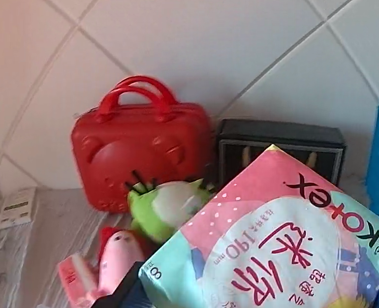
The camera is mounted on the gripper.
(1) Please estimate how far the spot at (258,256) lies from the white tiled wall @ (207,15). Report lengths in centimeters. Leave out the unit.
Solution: 62.6
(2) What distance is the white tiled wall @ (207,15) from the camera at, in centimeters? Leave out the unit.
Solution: 62.0
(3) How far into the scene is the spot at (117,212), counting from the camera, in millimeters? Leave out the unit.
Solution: 663
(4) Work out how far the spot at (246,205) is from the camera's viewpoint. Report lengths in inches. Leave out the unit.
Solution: 4.1
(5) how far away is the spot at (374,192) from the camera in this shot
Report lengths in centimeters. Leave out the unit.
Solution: 48.4
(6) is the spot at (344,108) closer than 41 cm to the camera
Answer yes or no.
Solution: No.
